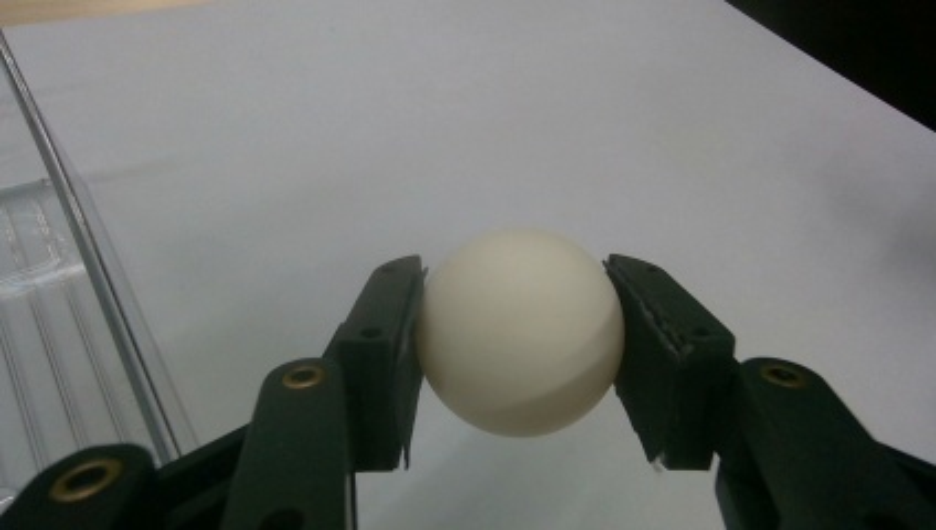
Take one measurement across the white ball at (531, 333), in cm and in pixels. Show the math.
True span ≈ 3.4 cm
Edge pixels: (420, 333), (621, 333)
Span in pixels = 621 - 420 = 201 px
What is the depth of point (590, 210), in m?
0.265
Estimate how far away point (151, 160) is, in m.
0.219
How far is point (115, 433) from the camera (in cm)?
15.4
